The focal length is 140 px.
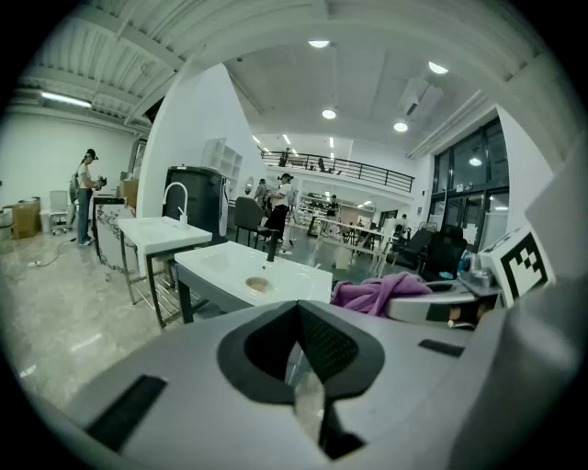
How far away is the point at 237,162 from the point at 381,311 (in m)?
3.685

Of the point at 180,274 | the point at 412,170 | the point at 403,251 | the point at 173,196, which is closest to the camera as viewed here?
the point at 180,274

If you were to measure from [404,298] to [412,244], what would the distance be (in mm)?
2244

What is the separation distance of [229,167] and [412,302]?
10.994 feet

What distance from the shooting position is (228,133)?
245.3 cm

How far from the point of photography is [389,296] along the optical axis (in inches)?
5.06

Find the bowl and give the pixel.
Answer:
(258,285)

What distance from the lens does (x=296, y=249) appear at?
2714mm

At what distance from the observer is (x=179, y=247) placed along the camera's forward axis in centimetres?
64.6

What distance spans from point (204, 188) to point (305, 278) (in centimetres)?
127.6

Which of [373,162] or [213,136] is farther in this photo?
[373,162]

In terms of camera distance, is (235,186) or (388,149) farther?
(388,149)

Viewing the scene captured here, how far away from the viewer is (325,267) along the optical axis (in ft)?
6.856

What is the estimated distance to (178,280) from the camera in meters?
0.522

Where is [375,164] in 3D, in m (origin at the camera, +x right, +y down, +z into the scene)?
(3.563, -3.043, 5.334)

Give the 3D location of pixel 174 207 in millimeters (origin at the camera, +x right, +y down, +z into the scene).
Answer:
(-1227, -262, 1133)

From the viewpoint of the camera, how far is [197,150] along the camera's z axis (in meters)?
1.910

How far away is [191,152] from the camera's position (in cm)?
182.4
